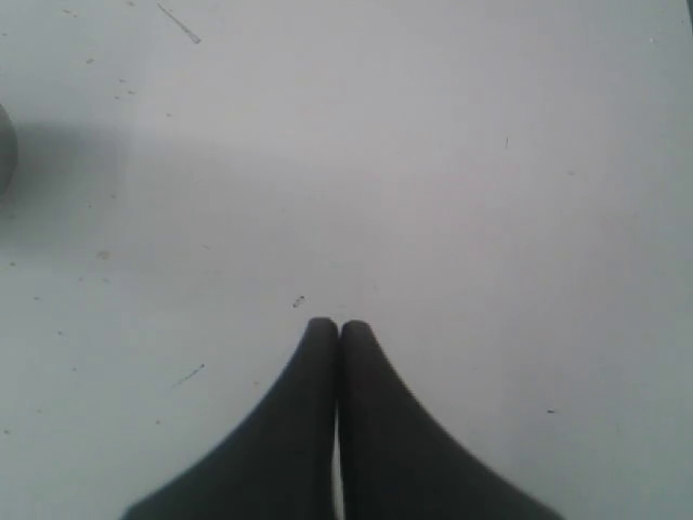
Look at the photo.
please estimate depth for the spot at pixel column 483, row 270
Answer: 32.0 centimetres
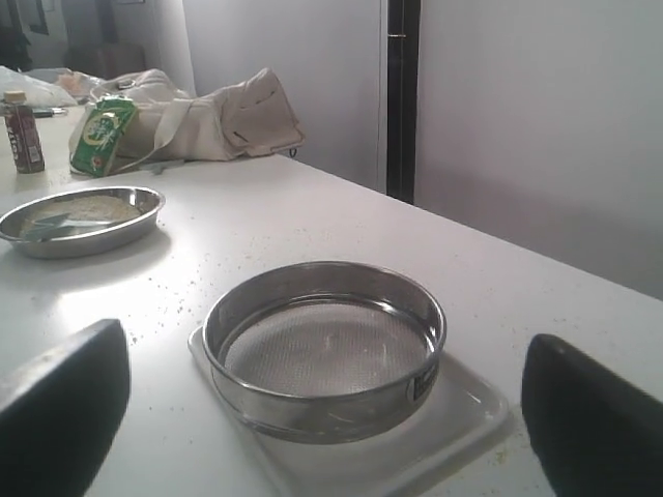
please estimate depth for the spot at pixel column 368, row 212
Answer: 86.1 centimetres
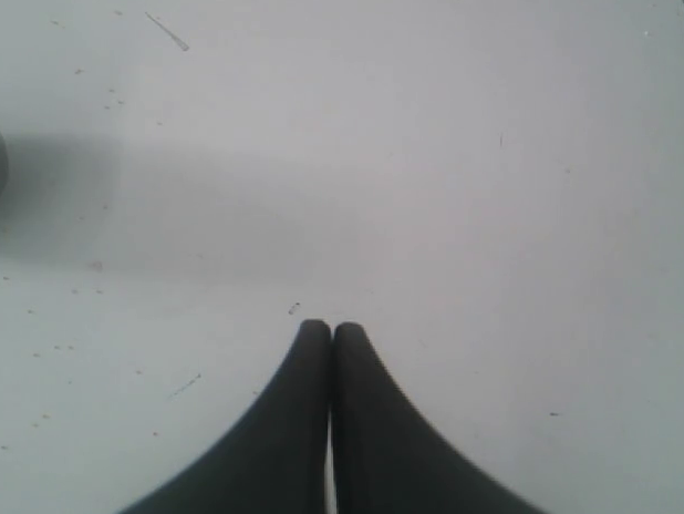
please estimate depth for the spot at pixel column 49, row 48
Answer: 35.5 centimetres
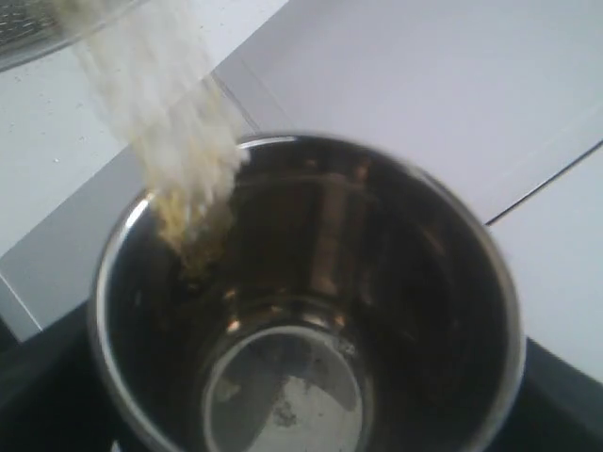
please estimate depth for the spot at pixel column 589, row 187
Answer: 81.8 centimetres
